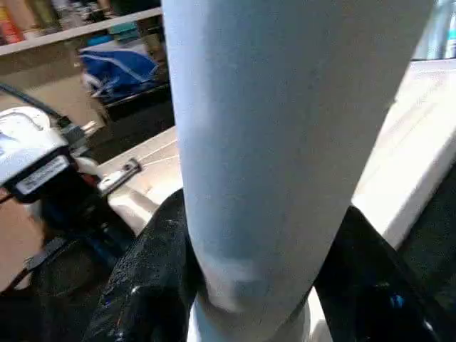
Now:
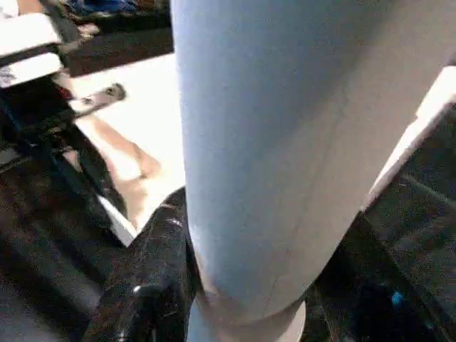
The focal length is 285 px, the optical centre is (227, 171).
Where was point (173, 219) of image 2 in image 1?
on the gripper
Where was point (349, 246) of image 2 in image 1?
on the gripper
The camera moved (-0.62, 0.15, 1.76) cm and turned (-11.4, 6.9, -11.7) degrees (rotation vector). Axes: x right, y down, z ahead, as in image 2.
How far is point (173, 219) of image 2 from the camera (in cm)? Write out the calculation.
In image 1: it moves with the camera, so can't triangulate
Depth ≈ 7.1 cm
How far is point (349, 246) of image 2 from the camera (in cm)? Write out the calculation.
In image 1: it moves with the camera, so can't triangulate
Depth ≈ 6.7 cm
